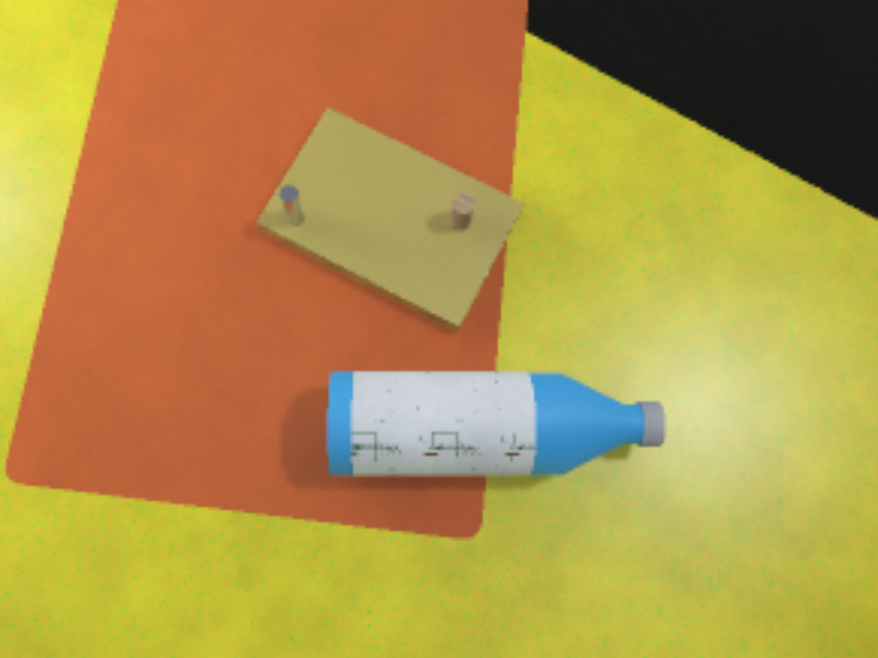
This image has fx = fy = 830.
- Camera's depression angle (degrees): 75
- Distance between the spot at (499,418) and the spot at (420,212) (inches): 6.8
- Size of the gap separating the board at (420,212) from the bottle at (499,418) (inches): 1.5
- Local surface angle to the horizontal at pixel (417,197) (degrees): 0
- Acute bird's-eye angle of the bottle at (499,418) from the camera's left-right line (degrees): 1
